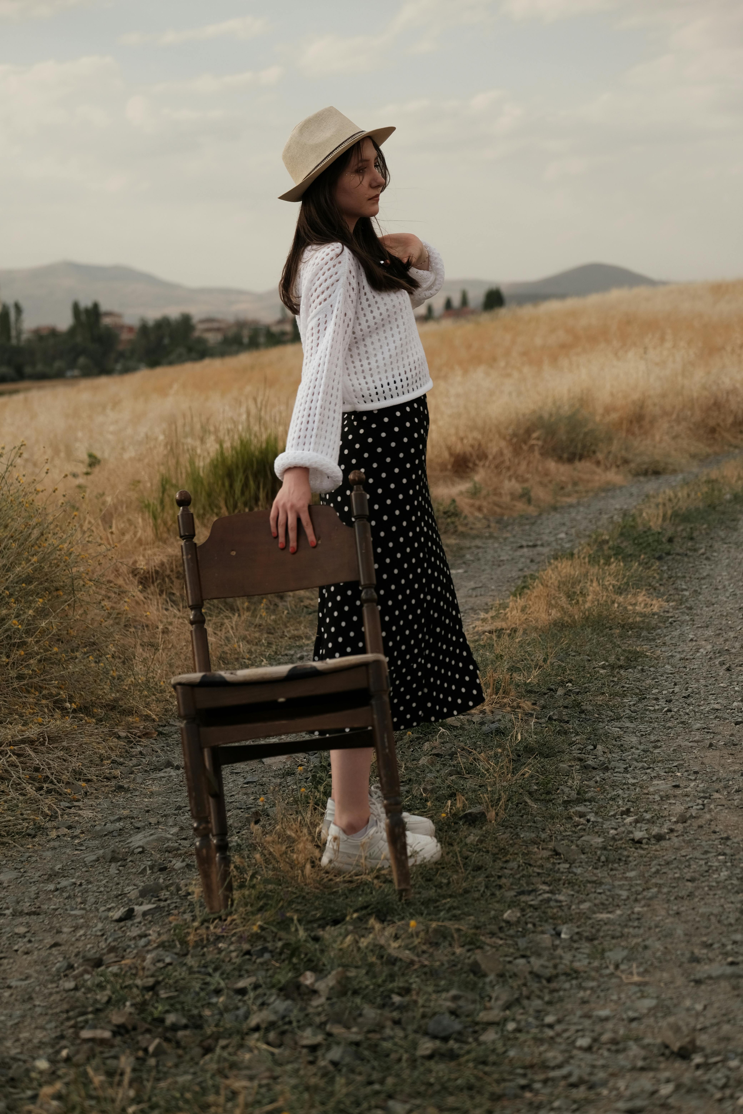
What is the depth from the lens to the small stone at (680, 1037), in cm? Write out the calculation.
Edges: (683, 1018), (683, 1057)
Physical span across the view ≈ 7.8 cm
Span in pixels = 1057 − 1018 = 39 px
Focal length ≈ 970 px
Depth = focal length × physical span ÷ span in pixels = 970 × 7.8 ÷ 39 = 194.0 cm
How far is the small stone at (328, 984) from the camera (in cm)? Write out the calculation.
Edges: (343, 969), (312, 1004)
Physical span across the view ≈ 10.4 cm
Span in pixels = √((343 − 312)² + (1004 − 969)²) = 47 px
Depth = focal length × physical span ÷ span in pixels = 970 × 10.4 ÷ 47 = 214.6 cm
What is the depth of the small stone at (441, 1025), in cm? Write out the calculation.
Edges: (426, 1026), (462, 1025)
Physical span across the view ≈ 7.5 cm
Span in pixels = √((462 − 426)² + (1026 − 1025)²) = 36 px
Depth = focal length × physical span ÷ span in pixels = 970 × 7.5 ÷ 36 = 202.1 cm
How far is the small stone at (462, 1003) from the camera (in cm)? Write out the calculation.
Edges: (442, 998), (479, 1009)
Physical span across the view ≈ 8.3 cm
Span in pixels = √((479 − 442)² + (1009 − 998)²) = 39 px
Depth = focal length × physical span ÷ span in pixels = 970 × 8.3 ÷ 39 = 206.4 cm
